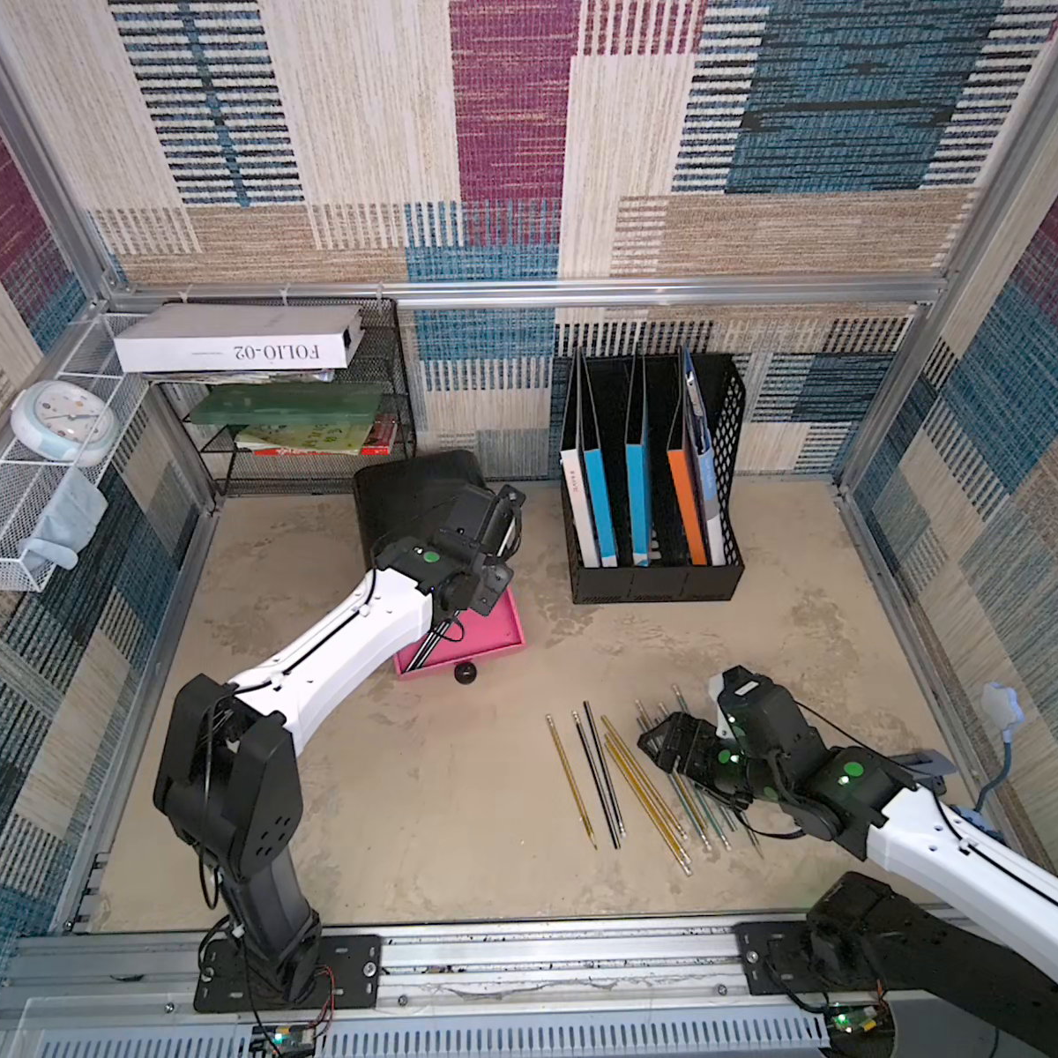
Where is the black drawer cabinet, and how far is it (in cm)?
(391, 514), 97.5 cm
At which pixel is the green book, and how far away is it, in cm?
(344, 401), 104.5 cm
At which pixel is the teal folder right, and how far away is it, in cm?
(638, 451), 85.3 cm
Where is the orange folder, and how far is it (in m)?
(677, 458), 0.872 m
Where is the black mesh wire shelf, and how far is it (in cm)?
(249, 432), 101.6 cm
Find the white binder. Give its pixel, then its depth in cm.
(576, 482), 88.2 cm
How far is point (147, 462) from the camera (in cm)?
109.0
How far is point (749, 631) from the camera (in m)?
1.03
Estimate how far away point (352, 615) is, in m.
0.55
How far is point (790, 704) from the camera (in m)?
0.63
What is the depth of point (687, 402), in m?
0.91
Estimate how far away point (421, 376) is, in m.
1.09
